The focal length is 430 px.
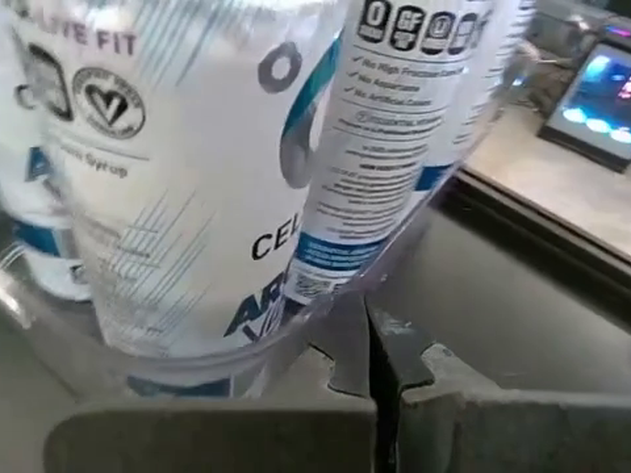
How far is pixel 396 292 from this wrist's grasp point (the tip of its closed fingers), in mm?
128

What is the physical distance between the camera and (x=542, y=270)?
0.270m

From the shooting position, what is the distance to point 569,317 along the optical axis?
0.243m

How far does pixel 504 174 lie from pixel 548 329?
6.129ft

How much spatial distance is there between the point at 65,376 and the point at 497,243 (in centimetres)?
25.2

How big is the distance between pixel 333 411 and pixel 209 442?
11 millimetres

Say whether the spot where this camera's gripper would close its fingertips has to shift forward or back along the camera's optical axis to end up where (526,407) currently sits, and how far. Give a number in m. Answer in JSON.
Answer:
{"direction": "back", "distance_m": 0.074}

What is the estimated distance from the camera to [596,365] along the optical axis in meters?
0.222

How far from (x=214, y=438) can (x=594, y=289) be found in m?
0.295

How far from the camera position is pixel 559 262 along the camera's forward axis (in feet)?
0.914

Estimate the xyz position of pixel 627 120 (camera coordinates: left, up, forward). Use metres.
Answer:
(-1.500, 0.560, 2.046)

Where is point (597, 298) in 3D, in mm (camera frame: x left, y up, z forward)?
(-172, -38, 259)

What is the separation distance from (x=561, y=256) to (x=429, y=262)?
0.314 ft

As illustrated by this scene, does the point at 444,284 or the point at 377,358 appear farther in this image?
the point at 444,284

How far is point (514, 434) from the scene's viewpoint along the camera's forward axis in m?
0.035

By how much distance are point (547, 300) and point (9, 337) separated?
274 mm

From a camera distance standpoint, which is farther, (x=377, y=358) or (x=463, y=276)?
(x=463, y=276)

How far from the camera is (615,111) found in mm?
2048

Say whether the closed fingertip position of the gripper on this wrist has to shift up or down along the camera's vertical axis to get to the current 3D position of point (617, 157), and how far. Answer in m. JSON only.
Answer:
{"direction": "up", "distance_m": 0.419}

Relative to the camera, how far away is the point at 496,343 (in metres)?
0.220

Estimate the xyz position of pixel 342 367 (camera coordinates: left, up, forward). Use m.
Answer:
(-0.004, -0.021, 0.067)

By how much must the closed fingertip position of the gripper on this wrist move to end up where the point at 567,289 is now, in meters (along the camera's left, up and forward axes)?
(-0.145, -0.014, 0.152)

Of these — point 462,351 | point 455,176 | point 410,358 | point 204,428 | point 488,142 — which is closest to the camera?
point 204,428

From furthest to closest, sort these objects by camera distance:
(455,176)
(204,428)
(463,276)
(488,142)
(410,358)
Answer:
(488,142)
(455,176)
(463,276)
(410,358)
(204,428)

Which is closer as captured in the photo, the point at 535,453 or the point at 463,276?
the point at 535,453

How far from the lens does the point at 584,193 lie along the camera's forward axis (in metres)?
1.928

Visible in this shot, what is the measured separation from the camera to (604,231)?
174.7cm
